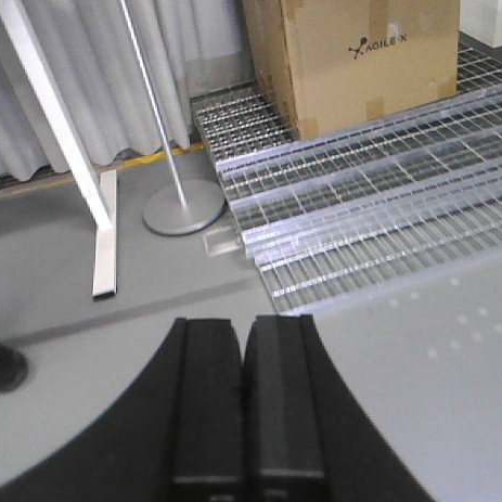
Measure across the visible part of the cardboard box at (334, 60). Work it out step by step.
Real span: about 60.2 cm
Opposite edges: (254, 60), (455, 60)
Apparent span = 455 - 254 = 201 px
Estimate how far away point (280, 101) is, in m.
1.588
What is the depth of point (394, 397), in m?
1.064
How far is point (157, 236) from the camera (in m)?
1.617
